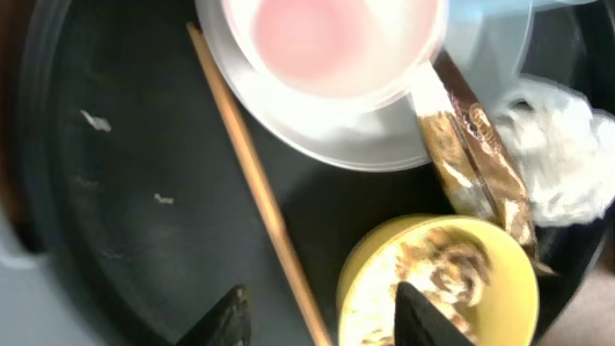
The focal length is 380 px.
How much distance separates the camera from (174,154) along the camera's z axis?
21.1cm

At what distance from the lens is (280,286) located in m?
0.235

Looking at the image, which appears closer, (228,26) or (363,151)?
(228,26)

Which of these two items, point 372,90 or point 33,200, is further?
point 33,200

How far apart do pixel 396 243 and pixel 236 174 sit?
0.101 meters

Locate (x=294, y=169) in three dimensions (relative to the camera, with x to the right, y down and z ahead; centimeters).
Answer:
(-0.7, -0.2, 22.5)

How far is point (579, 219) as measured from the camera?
8.75 inches

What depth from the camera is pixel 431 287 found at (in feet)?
0.735

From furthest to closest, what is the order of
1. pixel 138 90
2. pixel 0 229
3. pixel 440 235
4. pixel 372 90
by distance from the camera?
pixel 440 235, pixel 138 90, pixel 0 229, pixel 372 90

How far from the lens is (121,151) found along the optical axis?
20.5 centimetres

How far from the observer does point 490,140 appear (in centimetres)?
19.5

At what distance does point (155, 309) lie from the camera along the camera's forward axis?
0.729 feet

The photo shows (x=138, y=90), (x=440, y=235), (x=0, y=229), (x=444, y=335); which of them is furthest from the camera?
(x=440, y=235)

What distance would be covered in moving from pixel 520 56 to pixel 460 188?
0.299 ft

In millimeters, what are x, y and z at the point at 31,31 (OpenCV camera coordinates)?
(-125, -64, 174)

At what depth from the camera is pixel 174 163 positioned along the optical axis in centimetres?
21.2

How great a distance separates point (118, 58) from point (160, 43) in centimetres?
2.2

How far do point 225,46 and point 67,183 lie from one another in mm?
107

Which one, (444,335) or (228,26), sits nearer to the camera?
(444,335)

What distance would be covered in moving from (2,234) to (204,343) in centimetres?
15.9

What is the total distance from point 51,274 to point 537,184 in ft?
0.878

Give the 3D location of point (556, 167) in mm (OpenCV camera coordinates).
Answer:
(146, -3, 211)

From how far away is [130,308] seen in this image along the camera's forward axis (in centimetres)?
21.6
